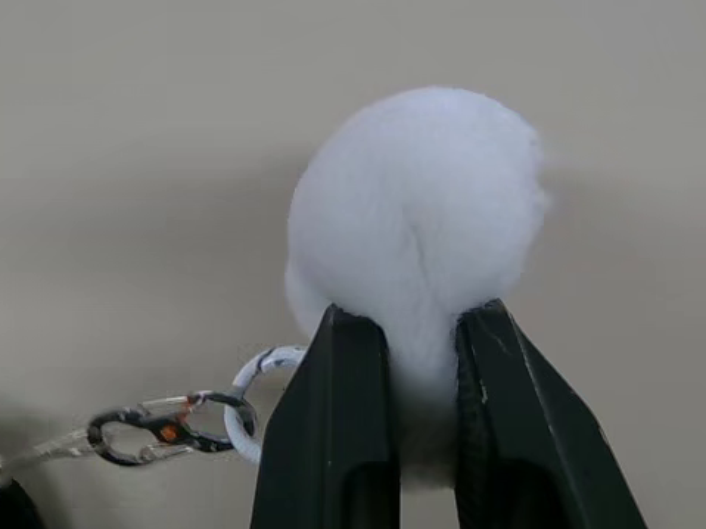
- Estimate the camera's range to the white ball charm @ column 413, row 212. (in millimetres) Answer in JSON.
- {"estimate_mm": 75}
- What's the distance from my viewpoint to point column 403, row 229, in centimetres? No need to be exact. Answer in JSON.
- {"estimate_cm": 8}
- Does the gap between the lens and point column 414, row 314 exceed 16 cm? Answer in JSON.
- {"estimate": false}
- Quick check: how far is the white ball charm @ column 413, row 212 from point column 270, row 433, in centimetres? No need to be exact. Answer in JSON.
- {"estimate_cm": 3}
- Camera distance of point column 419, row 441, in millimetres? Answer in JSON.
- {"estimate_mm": 75}
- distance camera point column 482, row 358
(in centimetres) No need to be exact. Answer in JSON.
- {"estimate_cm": 7}
